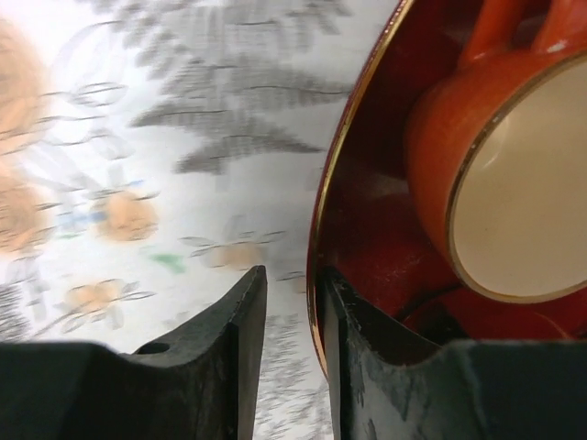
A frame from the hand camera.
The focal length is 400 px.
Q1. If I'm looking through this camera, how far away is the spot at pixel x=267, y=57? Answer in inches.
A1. The camera is 4.8in from the spot at pixel x=267, y=57.

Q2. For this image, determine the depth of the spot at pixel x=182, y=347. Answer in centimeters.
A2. It's 7.2cm away.

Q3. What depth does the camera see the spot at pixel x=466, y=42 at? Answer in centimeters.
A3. Around 11.7cm.

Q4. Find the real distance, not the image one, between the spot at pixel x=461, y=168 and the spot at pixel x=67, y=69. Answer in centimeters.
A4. The distance is about 10.9cm.

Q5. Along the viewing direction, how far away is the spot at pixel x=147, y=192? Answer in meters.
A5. Estimated at 0.134m.

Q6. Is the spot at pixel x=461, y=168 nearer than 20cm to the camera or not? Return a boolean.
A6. true

